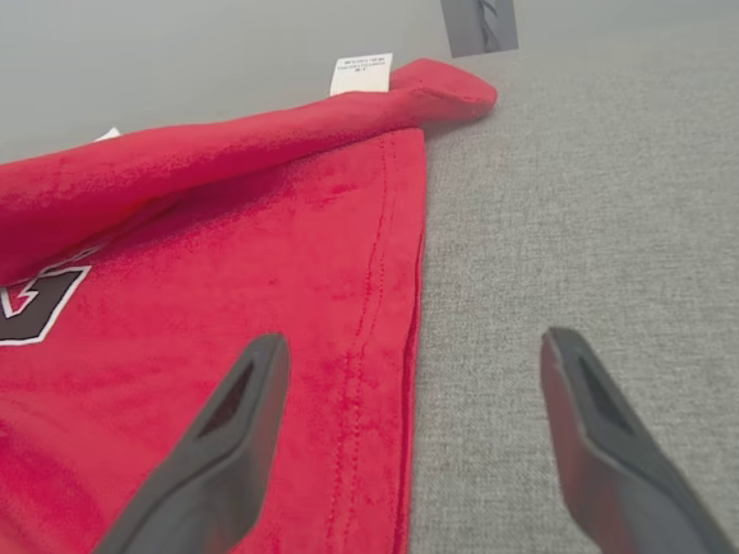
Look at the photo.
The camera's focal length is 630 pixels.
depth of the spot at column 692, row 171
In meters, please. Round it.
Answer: 0.21
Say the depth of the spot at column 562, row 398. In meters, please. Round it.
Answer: 0.09
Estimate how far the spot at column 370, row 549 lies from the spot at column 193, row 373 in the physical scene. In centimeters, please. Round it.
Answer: 8
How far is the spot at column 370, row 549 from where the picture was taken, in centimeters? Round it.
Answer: 14
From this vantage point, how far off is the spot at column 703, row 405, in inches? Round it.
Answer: 6
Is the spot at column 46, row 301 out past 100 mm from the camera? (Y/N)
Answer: Y.
